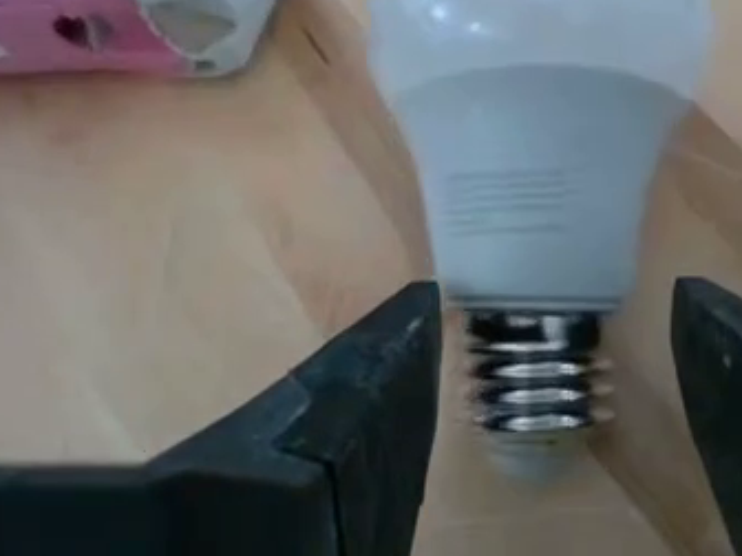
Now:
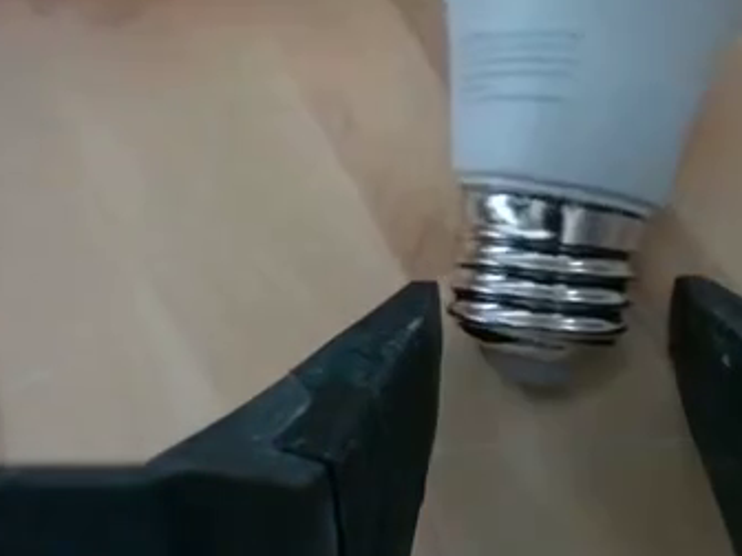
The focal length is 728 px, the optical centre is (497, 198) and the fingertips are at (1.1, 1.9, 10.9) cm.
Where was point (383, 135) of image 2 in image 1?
[323, 243]
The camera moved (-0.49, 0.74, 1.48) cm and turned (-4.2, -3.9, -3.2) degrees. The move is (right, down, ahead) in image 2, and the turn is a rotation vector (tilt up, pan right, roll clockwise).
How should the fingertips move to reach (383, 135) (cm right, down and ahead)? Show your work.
Same point in image 1: (323, 243)
Lens distortion: small
With the camera's turn undone = (323, 243) rotated by (4.2, 3.9, 3.2) degrees = (374, 181)
Shift in y = 181 - 135 = 46 px
Pixels from centre = 181 - 198 = -17 px
Depth = (focal length * move down - pixels from centre * move ahead) / shift = (728 * 0.74 - (-17) * 1.48) / 46 = (538.72 - (-25.16)) / 46 = 563.88 / 46 = 12.3 cm
Right of the camera = (x - centre x) * depth / focal length = (383 - 497) * 12.3 / 728 = -1.9 cm
Down from the camera = (y - centre y) * depth / focal length = (135 - 198) * 12.3 / 728 = -1.1 cm
Offset = (right, down, depth) - fingertips = (-1.9, -1.1, 12.3) - (1.1, 1.9, 10.9) = (-3.0, -3.0, 1.4) cm
If I closed now, would that point be between the fingertips? no
